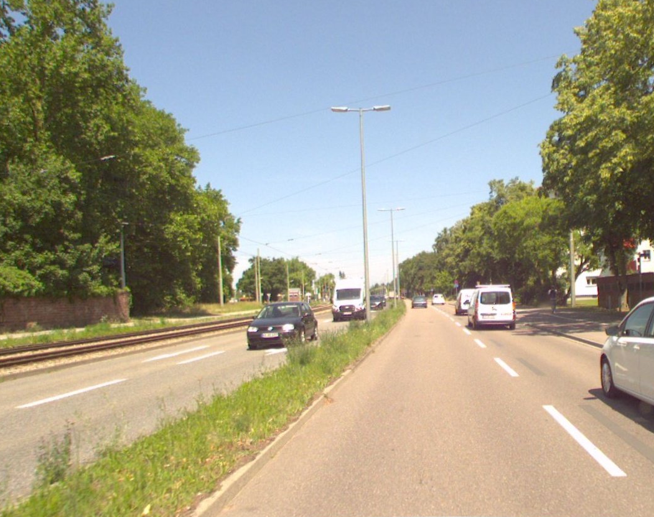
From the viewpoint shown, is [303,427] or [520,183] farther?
[520,183]

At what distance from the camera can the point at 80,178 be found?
4306cm

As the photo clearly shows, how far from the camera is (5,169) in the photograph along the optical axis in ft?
137

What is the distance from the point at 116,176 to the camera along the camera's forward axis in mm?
47162

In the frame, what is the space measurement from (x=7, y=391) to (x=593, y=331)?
16.7 m

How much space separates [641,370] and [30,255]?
36.6 meters

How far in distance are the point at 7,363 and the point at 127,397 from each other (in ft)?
35.7

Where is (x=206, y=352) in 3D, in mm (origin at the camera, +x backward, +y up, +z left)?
(-19958, -2980, 3629)

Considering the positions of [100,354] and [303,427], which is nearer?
[303,427]

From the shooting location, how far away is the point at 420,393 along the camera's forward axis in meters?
9.22

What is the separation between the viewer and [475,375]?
10757 millimetres

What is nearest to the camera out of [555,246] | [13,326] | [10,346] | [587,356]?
[587,356]

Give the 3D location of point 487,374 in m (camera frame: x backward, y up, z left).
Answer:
(-10.92, -2.17, -3.08)

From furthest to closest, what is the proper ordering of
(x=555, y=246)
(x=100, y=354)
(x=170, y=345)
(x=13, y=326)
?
(x=555, y=246) → (x=13, y=326) → (x=170, y=345) → (x=100, y=354)

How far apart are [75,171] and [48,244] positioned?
565 centimetres

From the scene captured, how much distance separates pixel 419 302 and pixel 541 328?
135 feet

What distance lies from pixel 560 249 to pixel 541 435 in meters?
41.3

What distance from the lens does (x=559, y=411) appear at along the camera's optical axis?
23.6 feet

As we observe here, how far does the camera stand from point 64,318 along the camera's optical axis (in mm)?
40468

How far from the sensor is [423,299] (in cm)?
6456

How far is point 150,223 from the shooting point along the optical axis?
52472mm

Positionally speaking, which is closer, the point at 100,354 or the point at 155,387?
the point at 155,387

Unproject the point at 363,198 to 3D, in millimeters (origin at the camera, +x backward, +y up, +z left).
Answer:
(-23742, 2288, -1636)
